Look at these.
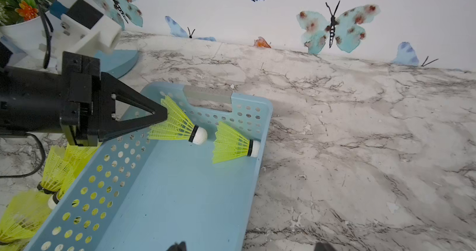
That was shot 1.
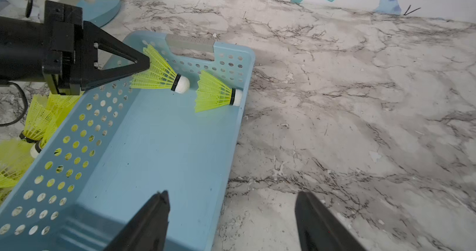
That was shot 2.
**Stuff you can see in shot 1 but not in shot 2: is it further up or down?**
up

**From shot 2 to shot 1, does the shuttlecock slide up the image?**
no

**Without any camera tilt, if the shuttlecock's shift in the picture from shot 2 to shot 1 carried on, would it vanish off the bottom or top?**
bottom

